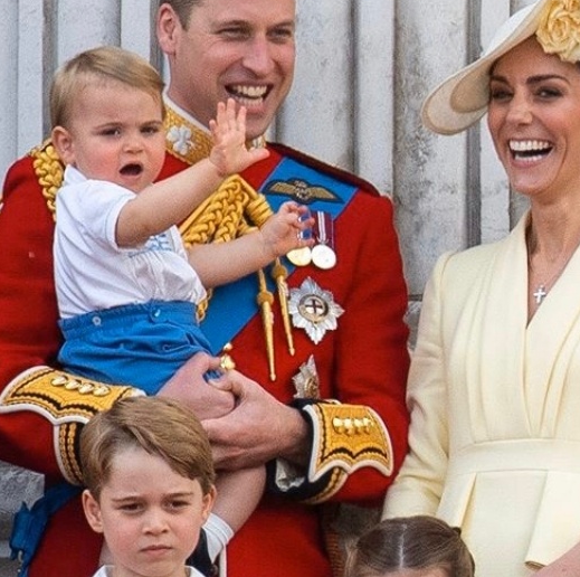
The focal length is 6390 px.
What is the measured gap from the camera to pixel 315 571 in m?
11.3

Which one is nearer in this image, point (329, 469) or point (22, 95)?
point (329, 469)

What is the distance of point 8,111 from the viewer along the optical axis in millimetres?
13259

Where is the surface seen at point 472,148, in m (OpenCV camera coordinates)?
(0.37, -0.28, 12.91)

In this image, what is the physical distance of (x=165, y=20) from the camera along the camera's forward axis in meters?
11.9

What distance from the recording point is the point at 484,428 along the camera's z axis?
36.5 feet

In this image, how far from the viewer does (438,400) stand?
11.5 metres

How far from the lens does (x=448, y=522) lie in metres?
10.9

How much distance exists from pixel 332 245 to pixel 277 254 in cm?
51

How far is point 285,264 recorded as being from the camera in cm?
1159

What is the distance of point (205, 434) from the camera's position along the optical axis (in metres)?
10.3

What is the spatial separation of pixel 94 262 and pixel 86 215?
11 cm

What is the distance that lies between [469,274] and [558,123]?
40cm

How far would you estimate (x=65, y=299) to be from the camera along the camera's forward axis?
1100 cm

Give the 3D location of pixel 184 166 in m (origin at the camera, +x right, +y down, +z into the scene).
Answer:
(-0.19, -0.22, 11.66)

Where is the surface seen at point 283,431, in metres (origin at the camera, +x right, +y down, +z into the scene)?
(-0.01, 0.24, 10.98)

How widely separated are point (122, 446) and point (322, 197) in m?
1.88

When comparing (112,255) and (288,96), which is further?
(288,96)

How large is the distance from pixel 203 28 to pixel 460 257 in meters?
0.63

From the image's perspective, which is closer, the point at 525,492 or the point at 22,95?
the point at 525,492

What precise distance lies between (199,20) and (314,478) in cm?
109
